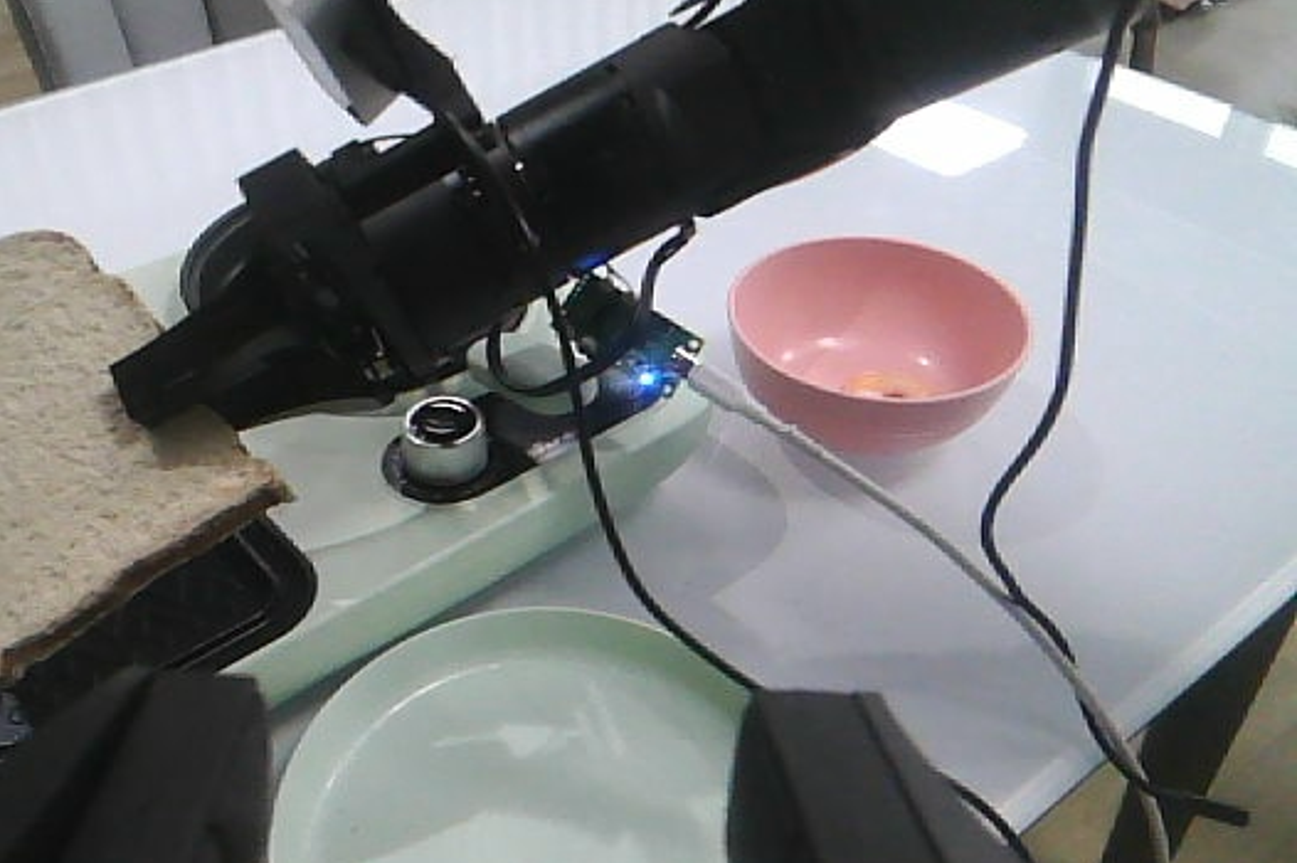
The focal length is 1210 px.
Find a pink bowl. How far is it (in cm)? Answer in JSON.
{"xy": [879, 343], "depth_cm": 61.1}
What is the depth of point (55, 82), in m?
1.213
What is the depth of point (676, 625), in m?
0.492
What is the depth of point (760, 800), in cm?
10.1
